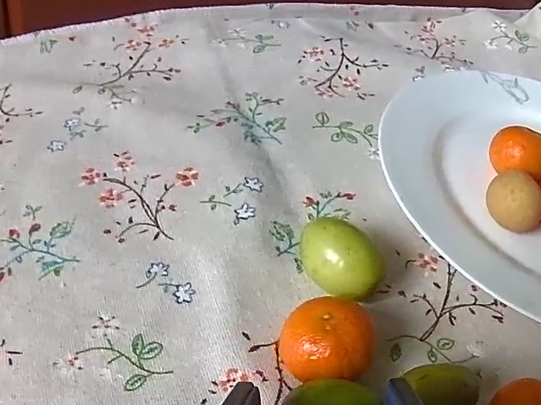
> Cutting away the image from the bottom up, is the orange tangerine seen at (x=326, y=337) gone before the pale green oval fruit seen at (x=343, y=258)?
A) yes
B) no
A
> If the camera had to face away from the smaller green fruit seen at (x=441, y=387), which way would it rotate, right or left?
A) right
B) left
B
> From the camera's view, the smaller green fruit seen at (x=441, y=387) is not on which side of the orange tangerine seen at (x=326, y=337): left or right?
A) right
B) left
B
